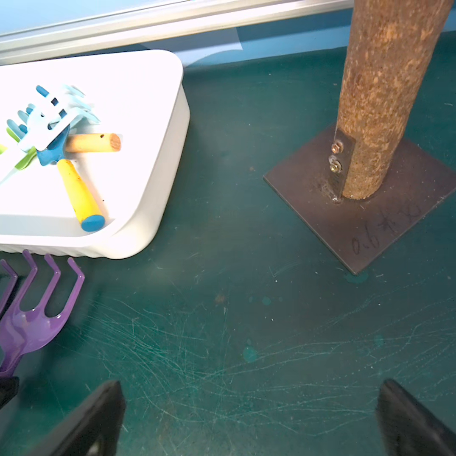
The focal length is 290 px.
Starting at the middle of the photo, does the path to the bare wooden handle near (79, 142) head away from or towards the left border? towards
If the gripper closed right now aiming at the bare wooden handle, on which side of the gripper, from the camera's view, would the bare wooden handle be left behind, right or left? left
